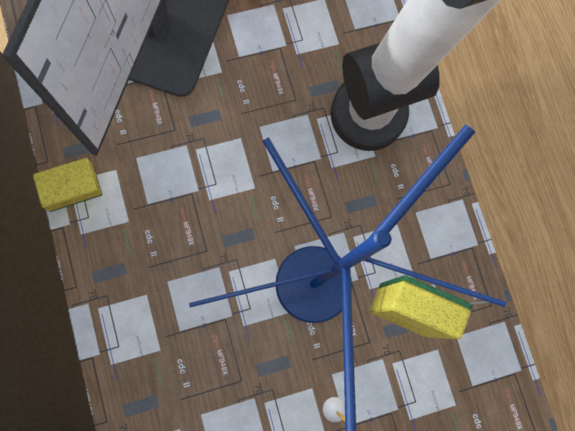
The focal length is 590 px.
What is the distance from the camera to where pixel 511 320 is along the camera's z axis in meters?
0.971

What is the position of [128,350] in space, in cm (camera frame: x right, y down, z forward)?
(-25.0, 21.1, 92.3)

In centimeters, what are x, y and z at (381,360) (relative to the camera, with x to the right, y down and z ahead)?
(15.1, 23.3, 94.5)

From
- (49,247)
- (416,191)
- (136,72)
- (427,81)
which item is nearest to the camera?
(416,191)

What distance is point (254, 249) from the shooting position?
0.965m

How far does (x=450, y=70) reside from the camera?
6.831ft

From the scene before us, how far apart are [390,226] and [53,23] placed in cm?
41.6

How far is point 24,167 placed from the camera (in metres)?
1.435

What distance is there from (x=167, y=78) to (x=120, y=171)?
0.177 metres

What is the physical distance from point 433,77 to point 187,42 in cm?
43.5

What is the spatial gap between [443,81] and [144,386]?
5.161 ft

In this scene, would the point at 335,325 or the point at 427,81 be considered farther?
the point at 335,325

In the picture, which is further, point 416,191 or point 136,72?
point 136,72

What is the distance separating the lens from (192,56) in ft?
3.315

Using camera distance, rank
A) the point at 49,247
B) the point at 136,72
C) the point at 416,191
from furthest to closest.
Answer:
the point at 49,247, the point at 136,72, the point at 416,191

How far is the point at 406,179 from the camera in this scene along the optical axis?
1.005 meters

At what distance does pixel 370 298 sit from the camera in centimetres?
96.3

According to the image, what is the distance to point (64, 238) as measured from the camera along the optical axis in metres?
0.949

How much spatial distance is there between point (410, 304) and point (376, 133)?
0.463 m

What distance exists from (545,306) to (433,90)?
1.365 meters

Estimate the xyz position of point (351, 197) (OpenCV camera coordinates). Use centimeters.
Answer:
(10.7, -3.0, 99.2)

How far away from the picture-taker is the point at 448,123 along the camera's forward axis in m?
1.028
